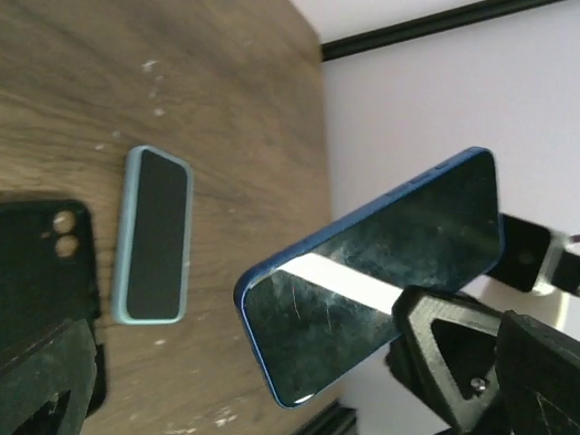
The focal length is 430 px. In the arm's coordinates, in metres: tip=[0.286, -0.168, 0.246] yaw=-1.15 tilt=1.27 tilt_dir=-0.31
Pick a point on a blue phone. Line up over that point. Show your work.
Blue phone: pixel (376, 269)
Going straight down, the gripper lands: left of the image
Offset right in the image ≈ 0.097 m
Offset up in the image ≈ 0.030 m
Image right, in the arm's axes = (cos(yaw), sin(yaw)) = (cos(-1.15), sin(-1.15)) = (0.408, -0.913)
Image up, in the arm's axes = (-sin(yaw), cos(yaw)) = (0.913, 0.408)
Move = offset right × image right + offset up × image up = 0.097 × (0.408, -0.913) + 0.030 × (0.913, 0.408) = (0.067, -0.076) m
Goal = tip + move = (0.286, -0.168) + (0.067, -0.076) = (0.353, -0.244) m
Distance to move = √(0.067² + (-0.076)²) = 0.101 m
Lined up before moving (within 0.02 m)? 0.101 ≥ 0.02, so no
